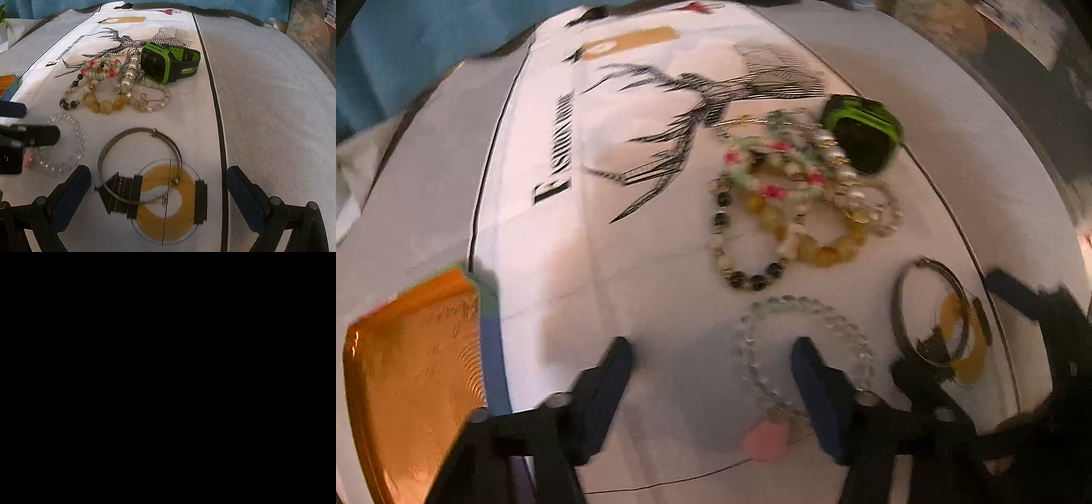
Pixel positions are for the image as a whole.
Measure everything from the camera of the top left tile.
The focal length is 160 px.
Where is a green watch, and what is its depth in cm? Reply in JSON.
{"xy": [170, 63], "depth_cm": 15.0}
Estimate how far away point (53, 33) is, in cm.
33.3
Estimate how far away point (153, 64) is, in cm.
16.2
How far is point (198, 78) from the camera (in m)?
0.18
